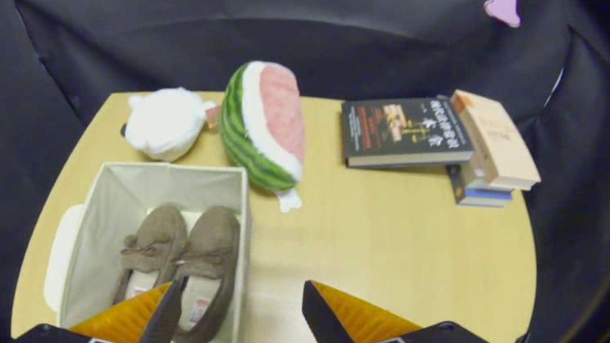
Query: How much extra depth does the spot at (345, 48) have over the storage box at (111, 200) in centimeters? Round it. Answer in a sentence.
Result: The distance from the camera to the spot at (345, 48) minus the distance to the storage box at (111, 200) comes out to 36 centimeters.
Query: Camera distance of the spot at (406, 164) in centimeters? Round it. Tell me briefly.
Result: The depth of the spot at (406, 164) is 50 centimeters.
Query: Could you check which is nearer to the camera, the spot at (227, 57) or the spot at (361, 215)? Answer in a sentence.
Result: For the spot at (227, 57) versus the spot at (361, 215), closer to the camera is the spot at (361, 215).
